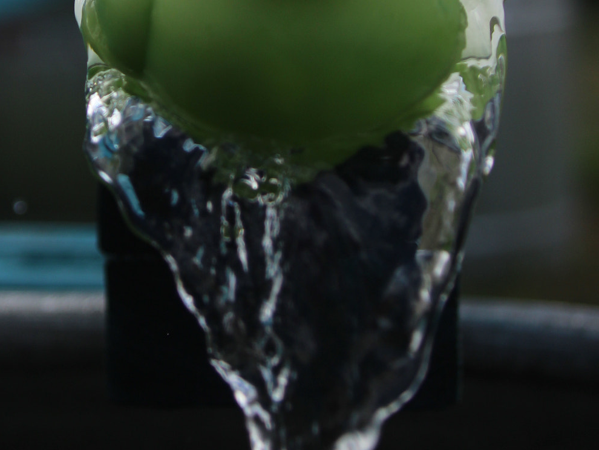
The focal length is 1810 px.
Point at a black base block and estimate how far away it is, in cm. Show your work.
Position in the image: (177, 337)
Opposite edges: (108, 312), (460, 386)
Span in the image = √((460 - 108)² + (386 - 312)²) = 360 px
Actual span ≈ 7.5 cm
Depth = focal length × actual span / span in the image = 1810 × 7.5 / 360 = 37.7 cm
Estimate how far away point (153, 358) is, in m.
0.379
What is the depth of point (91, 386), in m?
0.441
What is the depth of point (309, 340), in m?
0.352
